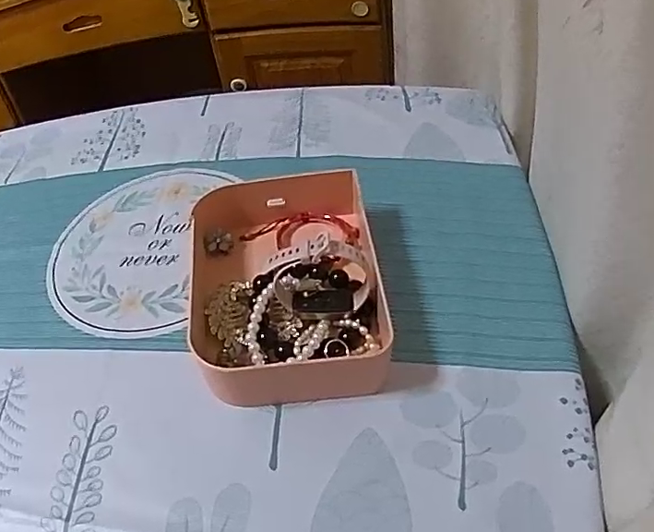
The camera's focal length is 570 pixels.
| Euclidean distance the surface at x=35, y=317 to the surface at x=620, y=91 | 18.2 inches |
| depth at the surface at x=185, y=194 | 20.4 inches |
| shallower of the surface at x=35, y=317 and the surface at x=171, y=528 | The surface at x=171, y=528 |
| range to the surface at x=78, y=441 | 13.6 inches |
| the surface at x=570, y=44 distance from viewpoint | 13.4 inches |
